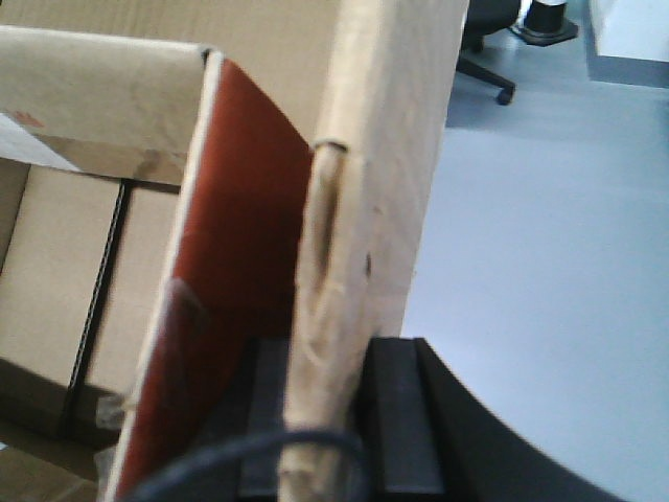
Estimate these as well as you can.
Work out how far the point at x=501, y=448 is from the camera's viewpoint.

around 7.0 cm

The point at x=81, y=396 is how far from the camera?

around 28.3 cm

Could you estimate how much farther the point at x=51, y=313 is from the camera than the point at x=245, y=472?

around 21.9 cm

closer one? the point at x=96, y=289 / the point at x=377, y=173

the point at x=377, y=173

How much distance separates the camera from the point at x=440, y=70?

around 18.7 cm

